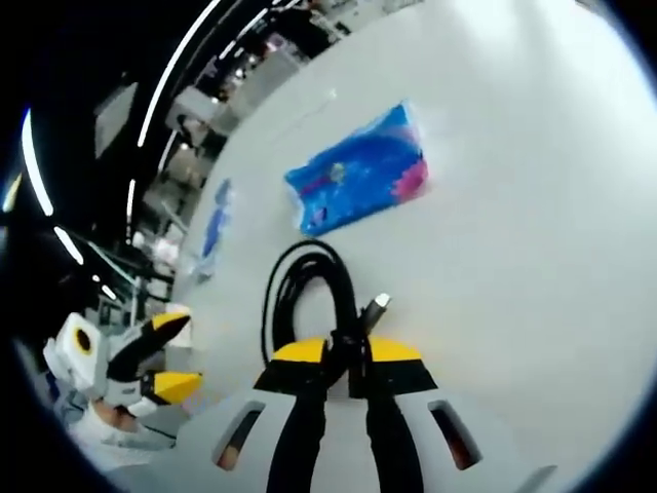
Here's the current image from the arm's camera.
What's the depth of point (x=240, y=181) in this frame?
Depth: 434 millimeters.
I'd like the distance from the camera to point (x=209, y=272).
About 355 millimeters.
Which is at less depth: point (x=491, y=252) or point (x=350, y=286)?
Point (x=491, y=252), it seems.
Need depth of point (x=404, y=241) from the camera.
Depth: 143 millimeters.
